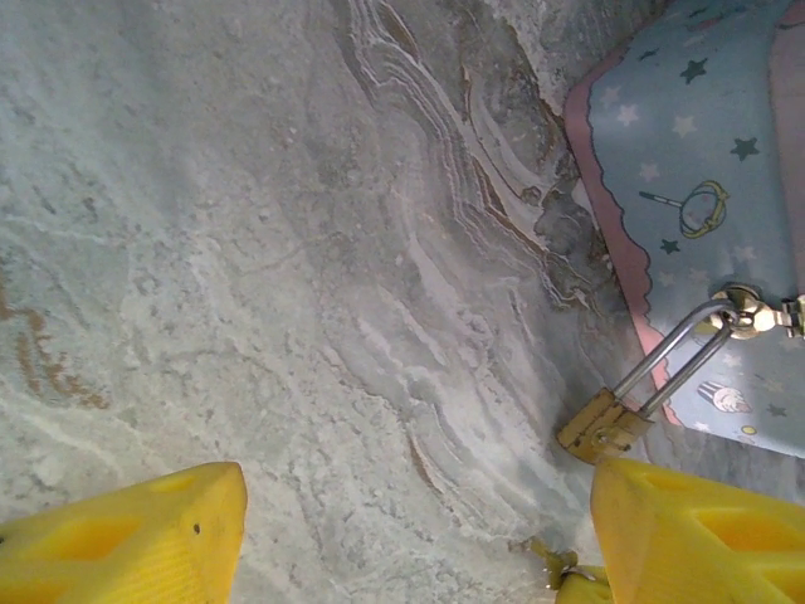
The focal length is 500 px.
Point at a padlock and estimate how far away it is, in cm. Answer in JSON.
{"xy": [605, 428], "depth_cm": 16.8}
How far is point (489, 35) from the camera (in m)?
0.142
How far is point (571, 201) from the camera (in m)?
0.173
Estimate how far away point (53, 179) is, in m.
0.084
